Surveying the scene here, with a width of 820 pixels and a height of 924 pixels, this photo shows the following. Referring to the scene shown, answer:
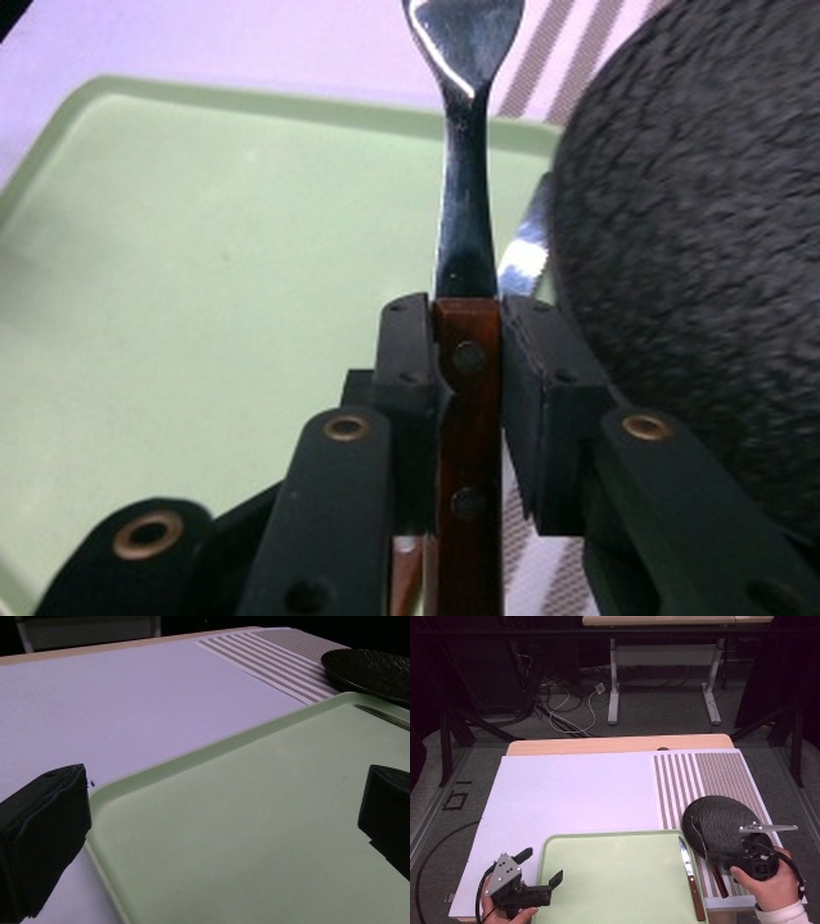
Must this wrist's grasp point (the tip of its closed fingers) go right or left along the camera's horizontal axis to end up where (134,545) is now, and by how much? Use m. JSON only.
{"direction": "left", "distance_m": 0.038}

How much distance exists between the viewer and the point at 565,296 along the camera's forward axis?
0.17 m

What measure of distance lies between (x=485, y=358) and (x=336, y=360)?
141 mm

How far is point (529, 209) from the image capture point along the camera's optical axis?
0.21 m

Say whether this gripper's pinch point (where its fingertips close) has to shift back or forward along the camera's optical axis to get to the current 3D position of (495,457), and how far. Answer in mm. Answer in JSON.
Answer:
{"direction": "back", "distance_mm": 21}

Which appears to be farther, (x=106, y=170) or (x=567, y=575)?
(x=106, y=170)

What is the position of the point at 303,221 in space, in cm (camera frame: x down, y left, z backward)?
(-4.1, 5.0, -26.5)

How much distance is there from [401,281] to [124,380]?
0.496ft

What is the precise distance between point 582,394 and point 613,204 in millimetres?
131

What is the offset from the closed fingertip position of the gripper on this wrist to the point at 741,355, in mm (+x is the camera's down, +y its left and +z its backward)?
(7, -84, -45)

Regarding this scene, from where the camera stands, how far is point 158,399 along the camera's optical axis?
10.28 inches

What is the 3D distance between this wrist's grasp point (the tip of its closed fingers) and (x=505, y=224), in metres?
0.12

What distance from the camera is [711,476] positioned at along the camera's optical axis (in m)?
0.06

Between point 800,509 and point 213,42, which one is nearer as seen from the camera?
point 800,509

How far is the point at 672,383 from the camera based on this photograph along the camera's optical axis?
157 mm

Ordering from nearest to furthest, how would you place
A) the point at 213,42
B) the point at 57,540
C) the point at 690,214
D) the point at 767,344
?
the point at 767,344 → the point at 690,214 → the point at 57,540 → the point at 213,42

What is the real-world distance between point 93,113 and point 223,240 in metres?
0.20

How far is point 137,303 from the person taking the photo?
29.4cm

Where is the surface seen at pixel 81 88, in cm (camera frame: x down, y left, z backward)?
(-15.5, 23.2, -39.4)

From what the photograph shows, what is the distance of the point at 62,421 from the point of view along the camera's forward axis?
282mm

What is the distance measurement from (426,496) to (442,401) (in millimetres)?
14

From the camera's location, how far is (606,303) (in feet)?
0.56

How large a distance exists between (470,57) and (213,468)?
194 mm

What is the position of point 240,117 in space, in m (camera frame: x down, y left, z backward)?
(-0.109, 0.097, -0.319)

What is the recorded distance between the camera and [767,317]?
0.16 m

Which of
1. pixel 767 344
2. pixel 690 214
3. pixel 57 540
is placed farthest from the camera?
pixel 57 540
